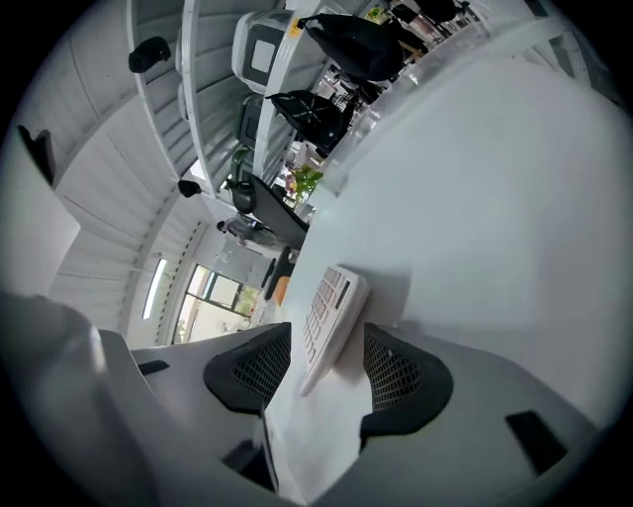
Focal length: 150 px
Query: I'm trying to figure out if pixel (400,140) or pixel (254,288) is closer to the camera. Which?
A) pixel (254,288) B) pixel (400,140)
Result: B)
Query: Quick one: depth of pixel (216,261)?
A) 11 feet B) 6 feet
Result: A)
Query: Which one is less deep in the scene, pixel (239,260) or pixel (447,255)?
A) pixel (239,260) B) pixel (447,255)
Result: B)
Query: What distance is pixel (256,312) from the camera at?
A) 12 feet B) 55 feet C) 26 feet D) 6 feet
Result: A)
Query: From the camera, how far is pixel (228,311)?
A) 44 feet B) 18 feet C) 28 feet D) 12 feet
Result: D)
